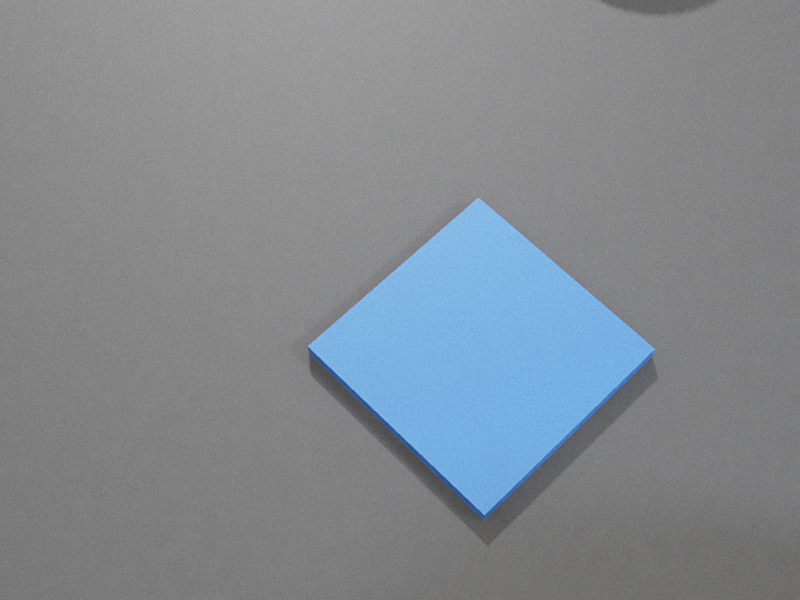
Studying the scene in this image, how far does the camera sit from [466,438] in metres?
0.300

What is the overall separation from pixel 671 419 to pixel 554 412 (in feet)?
0.086

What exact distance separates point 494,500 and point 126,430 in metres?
0.081

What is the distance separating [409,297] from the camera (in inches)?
12.39

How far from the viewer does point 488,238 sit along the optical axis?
0.321 metres

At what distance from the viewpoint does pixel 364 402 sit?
0.305m

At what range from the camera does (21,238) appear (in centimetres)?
32.6

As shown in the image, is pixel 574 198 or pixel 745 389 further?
pixel 574 198

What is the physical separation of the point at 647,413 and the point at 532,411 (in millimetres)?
26

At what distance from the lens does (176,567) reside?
291 millimetres

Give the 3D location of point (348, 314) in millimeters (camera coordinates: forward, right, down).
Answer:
(313, -11, 3)

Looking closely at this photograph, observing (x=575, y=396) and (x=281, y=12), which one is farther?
(x=281, y=12)

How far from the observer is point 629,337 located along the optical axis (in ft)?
1.019

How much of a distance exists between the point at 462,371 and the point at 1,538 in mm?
104

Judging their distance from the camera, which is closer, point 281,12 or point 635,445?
point 635,445

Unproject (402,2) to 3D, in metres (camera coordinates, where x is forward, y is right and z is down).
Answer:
(0.356, 0.001, -0.075)

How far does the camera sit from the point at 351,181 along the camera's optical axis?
0.333 m
